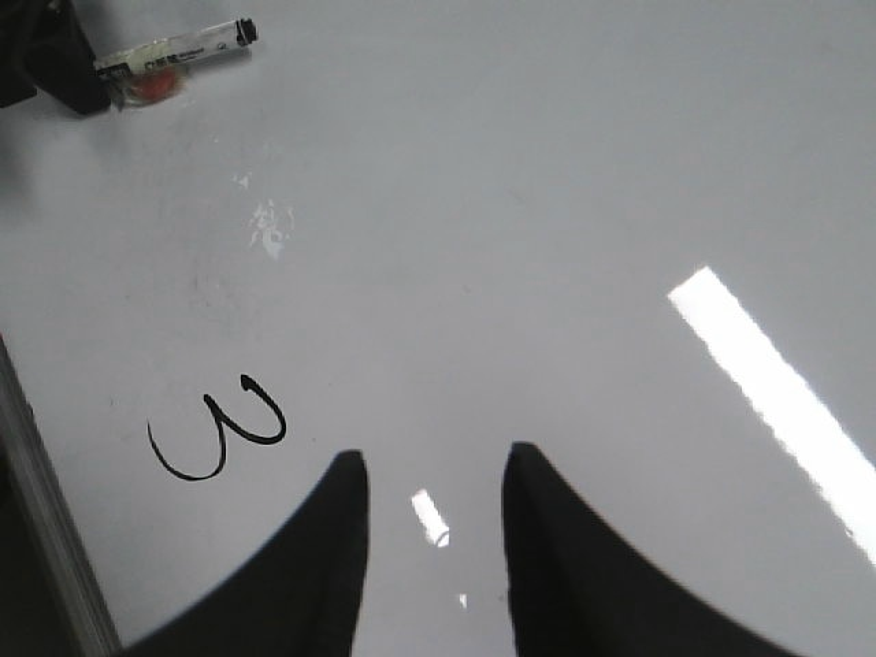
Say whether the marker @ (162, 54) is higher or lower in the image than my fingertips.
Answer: Higher.
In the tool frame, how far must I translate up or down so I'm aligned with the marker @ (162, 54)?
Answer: Up 75 millimetres.
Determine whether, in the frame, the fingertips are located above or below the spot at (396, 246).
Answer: Below.
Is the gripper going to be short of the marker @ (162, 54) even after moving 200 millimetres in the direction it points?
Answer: Yes.
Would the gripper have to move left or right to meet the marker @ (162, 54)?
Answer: Left.
